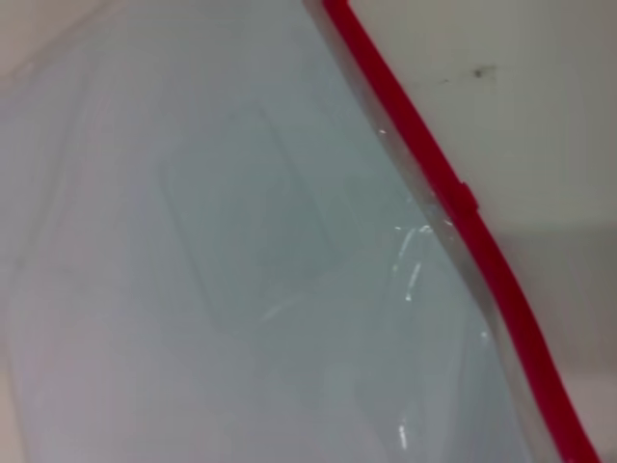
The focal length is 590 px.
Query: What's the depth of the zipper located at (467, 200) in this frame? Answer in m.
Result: 0.231 m
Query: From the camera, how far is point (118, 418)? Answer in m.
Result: 0.274 m
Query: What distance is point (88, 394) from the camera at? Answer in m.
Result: 0.284 m
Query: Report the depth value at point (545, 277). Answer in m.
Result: 0.213 m
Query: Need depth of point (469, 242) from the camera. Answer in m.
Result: 0.226 m
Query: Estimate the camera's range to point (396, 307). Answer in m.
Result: 0.232 m
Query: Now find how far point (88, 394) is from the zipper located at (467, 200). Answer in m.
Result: 0.197 m
